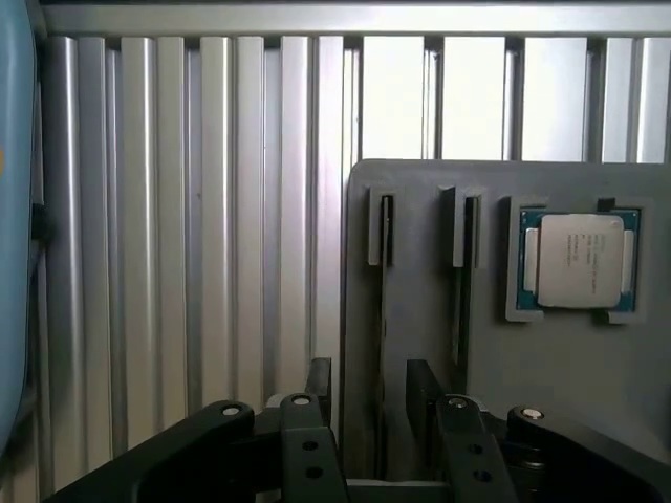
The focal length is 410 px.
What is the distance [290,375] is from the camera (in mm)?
210

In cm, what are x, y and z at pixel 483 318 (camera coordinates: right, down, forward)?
(7.2, 3.0, 19.9)

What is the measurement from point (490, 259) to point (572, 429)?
0.112 metres

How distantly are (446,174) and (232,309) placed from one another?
126 mm

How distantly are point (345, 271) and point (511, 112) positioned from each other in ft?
0.376

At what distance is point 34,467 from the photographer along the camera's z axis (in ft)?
0.706

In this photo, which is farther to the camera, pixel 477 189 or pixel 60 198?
pixel 60 198

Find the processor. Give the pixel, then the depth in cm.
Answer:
[579,261], 18.3 cm

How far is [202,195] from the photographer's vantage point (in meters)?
0.208

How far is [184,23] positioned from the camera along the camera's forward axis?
20.4 centimetres

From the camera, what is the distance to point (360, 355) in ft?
0.672

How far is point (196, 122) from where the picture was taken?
20.8 centimetres

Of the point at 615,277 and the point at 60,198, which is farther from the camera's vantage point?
the point at 60,198

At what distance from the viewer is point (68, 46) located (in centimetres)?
20.5

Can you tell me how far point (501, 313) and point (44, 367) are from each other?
235 millimetres

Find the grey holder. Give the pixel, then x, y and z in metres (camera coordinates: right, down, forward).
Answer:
(566, 366), at (0.113, 0.054, 0.199)

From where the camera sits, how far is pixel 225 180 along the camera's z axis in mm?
208

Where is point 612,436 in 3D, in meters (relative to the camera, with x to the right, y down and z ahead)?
(0.137, 0.089, 0.200)

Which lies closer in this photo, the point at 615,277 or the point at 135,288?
the point at 615,277
